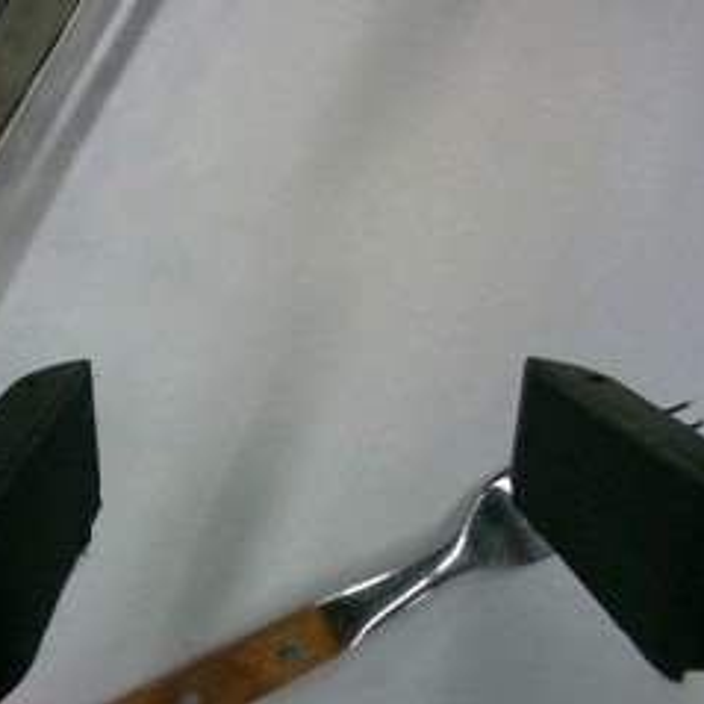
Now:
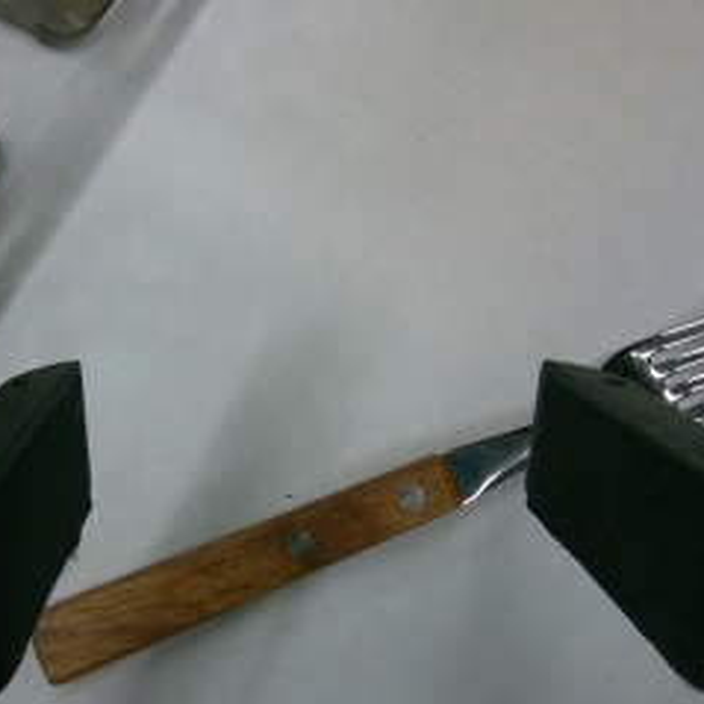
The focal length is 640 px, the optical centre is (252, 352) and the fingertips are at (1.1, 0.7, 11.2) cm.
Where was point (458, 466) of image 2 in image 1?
[336, 615]
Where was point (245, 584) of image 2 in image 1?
out of view
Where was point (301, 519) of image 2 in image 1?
[190, 681]
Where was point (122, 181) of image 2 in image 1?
[11, 340]
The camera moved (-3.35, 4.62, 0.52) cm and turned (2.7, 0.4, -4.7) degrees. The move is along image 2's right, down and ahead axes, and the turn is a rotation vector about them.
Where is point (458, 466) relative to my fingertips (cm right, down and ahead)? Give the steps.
In image 1: (336, 615)
Lens distortion: small
Without the rotation = (336, 615) rotated by (-2.7, -0.4, 4.7) degrees = (310, 657)
Disparity in y = 657 - 466 = 191 px
Pixels from centre = 657 - 352 = 305 px
Depth = (focal length * move down - pixels from centre * move ahead) / disparity = (640 * 4.62 - 305 * 0.52) / 191 = (2956.8 - 158.6) / 191 = 2798.2 / 191 = 14.7 cm
Right of the camera = (x - centre x) * depth / focal length = (458 - 252) * 14.7 / 640 = 4.7 cm
Down from the camera = (y - centre y) * depth / focal length = (466 - 352) * 14.7 / 640 = 2.6 cm
Offset = (right, down, depth) - fingertips = (4.7, 2.6, 14.7) - (1.1, 0.7, 11.2) = (3.6, 1.9, 3.5) cm
Between the fingers? no
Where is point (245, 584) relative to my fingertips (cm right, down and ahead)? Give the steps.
In image 1: out of view, so can't triangulate
Depth: about 13.8 cm
Right of the camera = (x - centre x) * depth / focal length = (245 - 252) * 13.8 / 640 = -0.2 cm
Down from the camera = (y - centre y) * depth / focal length = (584 - 352) * 13.8 / 640 = 5.0 cm
Offset = (right, down, depth) - fingertips = (-0.2, 5.0, 13.8) - (1.1, 0.7, 11.2) = (-1.3, 4.3, 2.6) cm
Between the fingers? no
